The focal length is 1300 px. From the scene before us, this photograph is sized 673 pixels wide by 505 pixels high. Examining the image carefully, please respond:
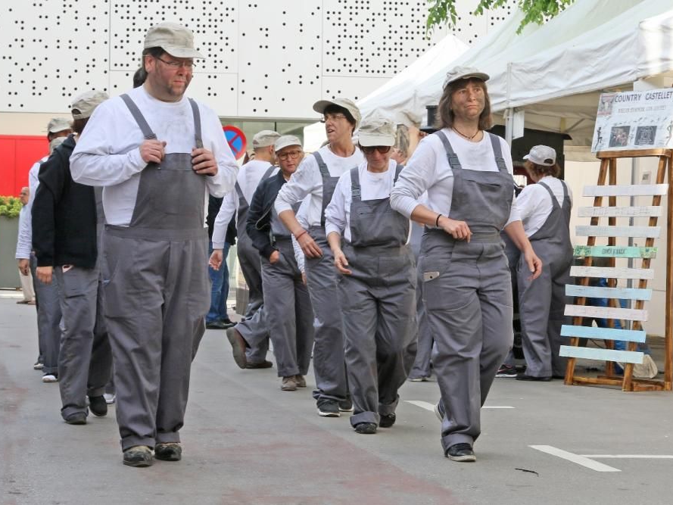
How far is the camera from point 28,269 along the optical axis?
32.6ft

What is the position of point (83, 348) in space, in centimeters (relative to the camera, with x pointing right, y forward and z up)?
(-147, 754, -56)

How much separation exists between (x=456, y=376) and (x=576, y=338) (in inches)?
168

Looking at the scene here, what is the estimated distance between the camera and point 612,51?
9.96 metres

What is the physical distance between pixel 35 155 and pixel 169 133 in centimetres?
3021

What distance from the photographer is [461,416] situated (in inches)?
251

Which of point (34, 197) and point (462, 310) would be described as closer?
point (462, 310)

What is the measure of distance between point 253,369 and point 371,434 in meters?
3.95

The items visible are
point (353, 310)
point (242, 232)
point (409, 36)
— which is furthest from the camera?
point (409, 36)

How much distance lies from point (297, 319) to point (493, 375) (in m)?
3.58

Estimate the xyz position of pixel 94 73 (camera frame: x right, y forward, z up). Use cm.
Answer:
(-564, 3024, 416)

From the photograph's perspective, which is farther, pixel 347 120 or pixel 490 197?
pixel 347 120

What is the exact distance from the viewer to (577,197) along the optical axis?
55.4ft

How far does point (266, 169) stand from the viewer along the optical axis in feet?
39.6

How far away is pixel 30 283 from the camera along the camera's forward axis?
19.7m

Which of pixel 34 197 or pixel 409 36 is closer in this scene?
pixel 34 197

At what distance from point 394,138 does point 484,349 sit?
5.49 feet

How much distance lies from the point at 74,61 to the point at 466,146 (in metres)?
25.0

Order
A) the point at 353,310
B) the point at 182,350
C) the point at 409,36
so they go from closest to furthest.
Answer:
1. the point at 182,350
2. the point at 353,310
3. the point at 409,36

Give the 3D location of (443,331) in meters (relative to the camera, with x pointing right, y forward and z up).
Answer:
(0.54, 6.47, -0.40)

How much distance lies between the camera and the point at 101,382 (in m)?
7.75

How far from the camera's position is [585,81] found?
10293 millimetres

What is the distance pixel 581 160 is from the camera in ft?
52.6
